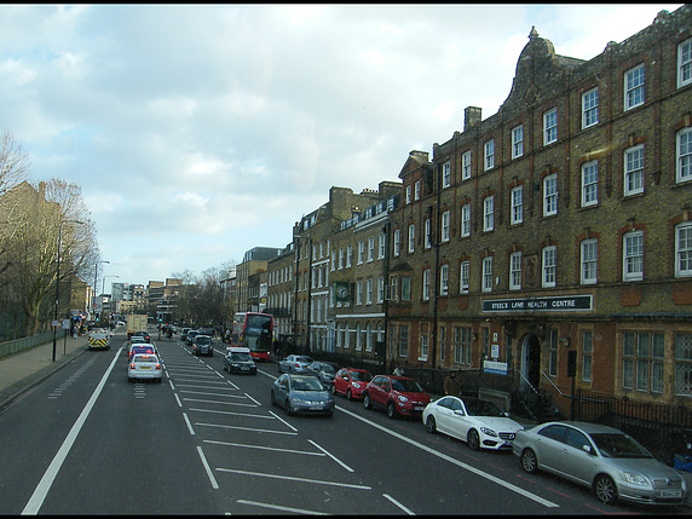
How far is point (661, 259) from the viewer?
1828 cm

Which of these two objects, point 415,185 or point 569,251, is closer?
point 569,251

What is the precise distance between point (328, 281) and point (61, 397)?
101ft

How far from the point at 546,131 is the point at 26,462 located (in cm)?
2213

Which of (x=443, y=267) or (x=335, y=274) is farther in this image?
(x=335, y=274)

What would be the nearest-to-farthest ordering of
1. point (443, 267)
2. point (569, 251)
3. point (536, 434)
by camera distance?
point (536, 434) < point (569, 251) < point (443, 267)

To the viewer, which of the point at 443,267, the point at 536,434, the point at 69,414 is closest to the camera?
the point at 536,434

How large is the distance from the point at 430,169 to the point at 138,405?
2186 cm

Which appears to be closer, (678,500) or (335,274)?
(678,500)

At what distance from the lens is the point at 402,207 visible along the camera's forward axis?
123ft

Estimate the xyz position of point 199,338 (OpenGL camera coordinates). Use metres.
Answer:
(-13.23, -7.08, -51.28)

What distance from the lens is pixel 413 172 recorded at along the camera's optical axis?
3654cm

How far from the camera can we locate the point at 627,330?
1942 centimetres

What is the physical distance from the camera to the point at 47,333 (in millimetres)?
64565

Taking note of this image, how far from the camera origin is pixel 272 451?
13.9 m

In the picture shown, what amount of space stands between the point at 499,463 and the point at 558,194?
41.9 ft

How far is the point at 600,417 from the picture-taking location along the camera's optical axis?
19474 millimetres

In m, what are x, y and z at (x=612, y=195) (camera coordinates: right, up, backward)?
(9.55, 2.30, -20.61)

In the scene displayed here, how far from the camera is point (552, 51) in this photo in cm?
2489

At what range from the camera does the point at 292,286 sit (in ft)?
210

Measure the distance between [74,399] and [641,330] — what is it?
20.8 metres

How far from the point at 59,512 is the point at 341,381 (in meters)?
20.3

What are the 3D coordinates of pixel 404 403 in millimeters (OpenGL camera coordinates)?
(2202, -5407, -21504)
